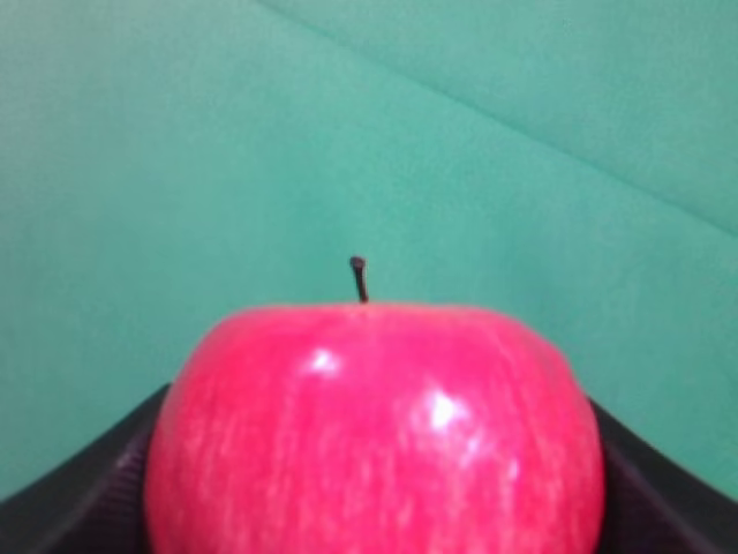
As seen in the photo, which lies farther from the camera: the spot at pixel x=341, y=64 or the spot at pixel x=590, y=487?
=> the spot at pixel x=341, y=64
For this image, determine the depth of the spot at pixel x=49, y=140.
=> 17.1cm
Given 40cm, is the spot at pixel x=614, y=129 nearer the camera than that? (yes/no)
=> yes
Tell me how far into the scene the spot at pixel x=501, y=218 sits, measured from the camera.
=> 17.0cm
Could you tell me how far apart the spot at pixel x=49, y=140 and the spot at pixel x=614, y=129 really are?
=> 16.5cm
